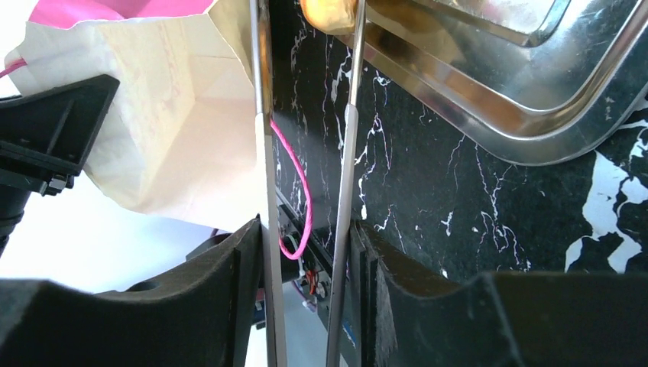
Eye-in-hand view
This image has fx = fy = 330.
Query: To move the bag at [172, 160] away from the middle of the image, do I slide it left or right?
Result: left
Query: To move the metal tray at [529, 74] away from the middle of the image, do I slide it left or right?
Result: right
